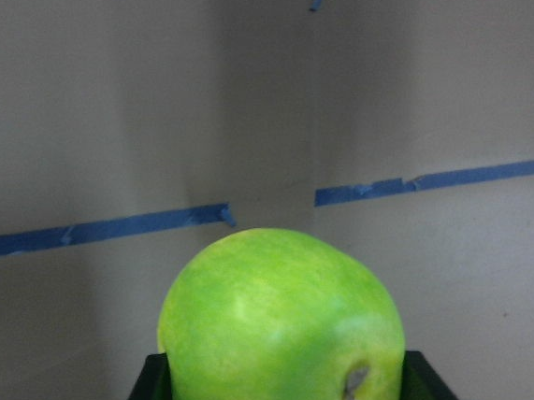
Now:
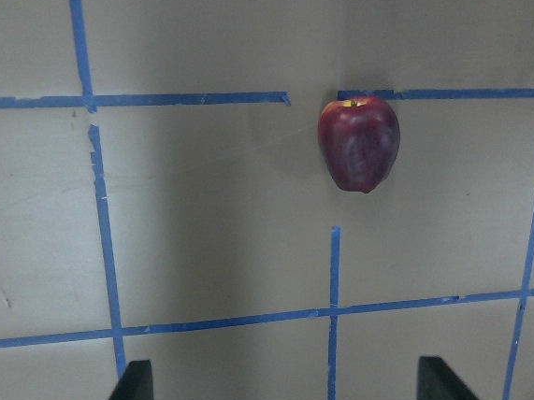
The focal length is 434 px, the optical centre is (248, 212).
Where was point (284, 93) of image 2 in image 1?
[224, 207]
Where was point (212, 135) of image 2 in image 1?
[95, 296]
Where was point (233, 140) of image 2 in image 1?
[136, 299]
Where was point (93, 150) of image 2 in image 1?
out of view
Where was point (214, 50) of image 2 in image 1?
[80, 146]
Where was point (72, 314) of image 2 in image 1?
out of view
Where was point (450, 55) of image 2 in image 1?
[481, 119]
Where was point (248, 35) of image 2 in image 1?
[145, 111]
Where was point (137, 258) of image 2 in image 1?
out of view
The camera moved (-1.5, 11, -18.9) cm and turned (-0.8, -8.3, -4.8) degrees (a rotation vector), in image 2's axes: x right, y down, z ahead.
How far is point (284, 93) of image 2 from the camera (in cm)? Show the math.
Match in image 1: (224, 207)
Lens distortion: small
Without the rotation = (224, 207) rotated by (0.8, 8.3, 4.8) degrees = (288, 202)
Shift in y = 202 - 93 = 109 px
Pixels from centre = 202 - 212 = -10 px
Depth = (focal length * move down - pixels from centre * move ahead) / shift = (434 * 11 - (-10) * (-18.9)) / 109 = (4774 - 189) / 109 = 4585 / 109 = 42.1 cm
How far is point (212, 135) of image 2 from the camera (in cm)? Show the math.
Match in image 1: (95, 296)
Lens distortion: small
Without the rotation = (95, 296) rotated by (0.8, 8.3, 4.8) degrees = (157, 277)
Shift in y = 277 - 135 = 142 px
Pixels from centre = 277 - 212 = 65 px
Depth = (focal length * move down - pixels from centre * move ahead) / shift = (434 * 11 - 65 * (-18.9)) / 142 = (4774 - (-1228.5)) / 142 = 6002.5 / 142 = 42.3 cm
